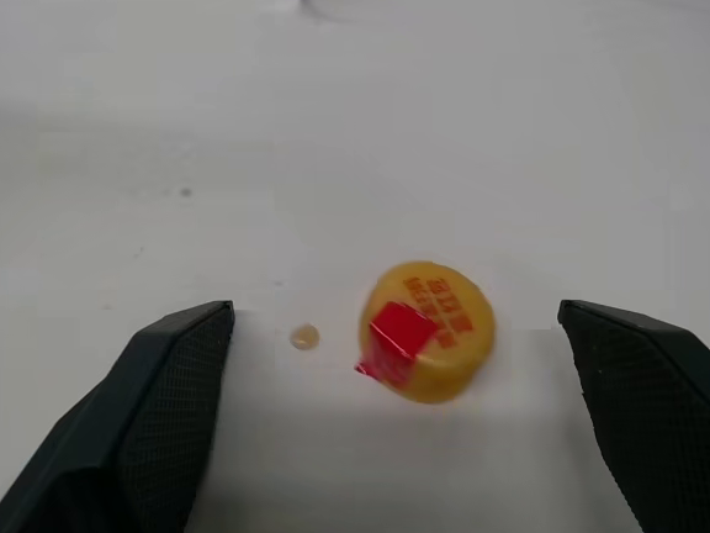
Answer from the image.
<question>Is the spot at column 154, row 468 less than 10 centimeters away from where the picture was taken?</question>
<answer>yes</answer>
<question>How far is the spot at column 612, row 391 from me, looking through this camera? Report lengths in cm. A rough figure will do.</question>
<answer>Approximately 8 centimeters.</answer>
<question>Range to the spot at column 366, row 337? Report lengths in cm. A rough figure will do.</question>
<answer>I'd estimate 10 centimeters.</answer>
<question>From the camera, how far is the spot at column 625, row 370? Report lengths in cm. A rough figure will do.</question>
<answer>Maybe 8 centimeters.</answer>
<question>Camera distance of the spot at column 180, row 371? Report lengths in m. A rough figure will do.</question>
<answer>About 0.07 meters from the camera.</answer>
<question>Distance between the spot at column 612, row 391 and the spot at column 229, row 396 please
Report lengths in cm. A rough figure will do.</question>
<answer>I'd say 7 centimeters.</answer>
